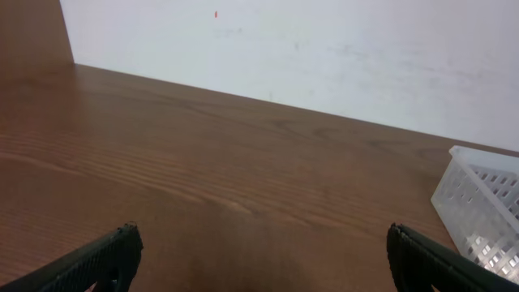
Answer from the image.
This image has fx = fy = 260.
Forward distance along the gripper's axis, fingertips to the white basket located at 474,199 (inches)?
about 6.7 in
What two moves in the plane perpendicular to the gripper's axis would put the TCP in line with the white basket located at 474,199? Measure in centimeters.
24.4 cm to the right, then 11.3 cm down
